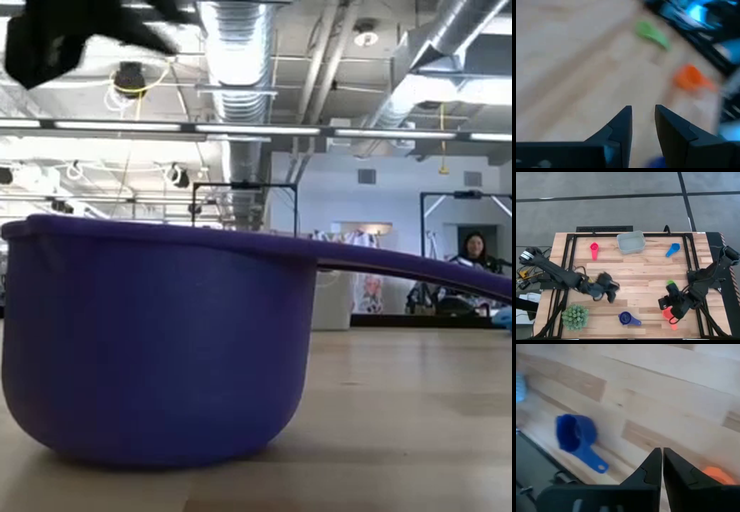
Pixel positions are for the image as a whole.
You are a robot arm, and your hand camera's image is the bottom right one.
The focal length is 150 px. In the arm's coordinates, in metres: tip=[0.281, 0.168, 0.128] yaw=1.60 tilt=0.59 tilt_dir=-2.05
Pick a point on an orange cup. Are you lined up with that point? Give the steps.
Orange cup: pixel (716, 474)
Where the gripper would land: (701, 434)
Error right in the image ≈ 0.026 m
Error up in the image ≈ -0.048 m
Image right, in the arm's axes = (cos(yaw), sin(yaw)) = (cos(1.60), sin(1.60)) = (-0.029, 1.000)
Image up, in the arm's axes = (-sin(yaw), cos(yaw)) = (-1.000, -0.029)
Move = error right × image right + error up × image up = 0.026 × (-0.029, 1.000) + (-0.048) × (-1.000, -0.029) = (0.047, 0.027) m
Goal = tip + move = (0.281, 0.168) + (0.047, 0.027) = (0.328, 0.195) m
Length of the move = √(0.047² + 0.027²) = 0.054 m
Lined up (within 0.02 m)? 0.054 ≥ 0.02, so no
